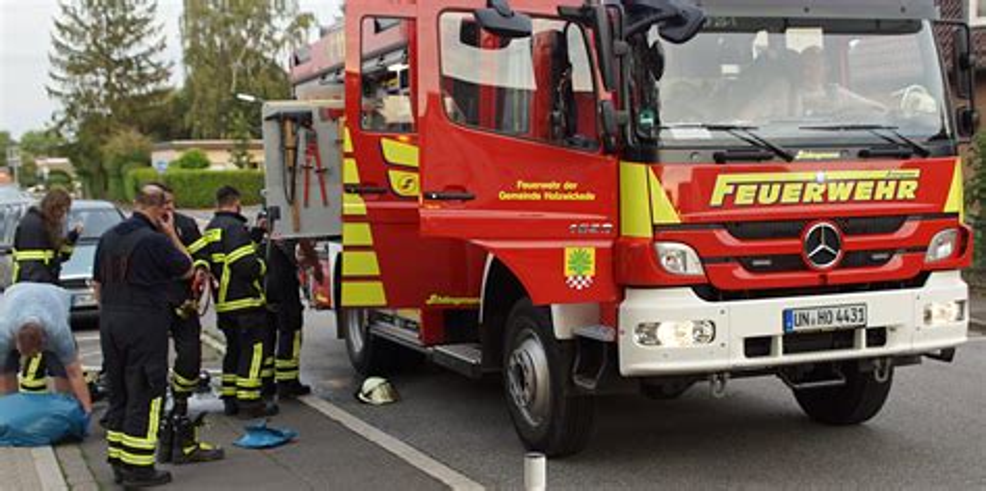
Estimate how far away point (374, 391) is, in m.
8.672
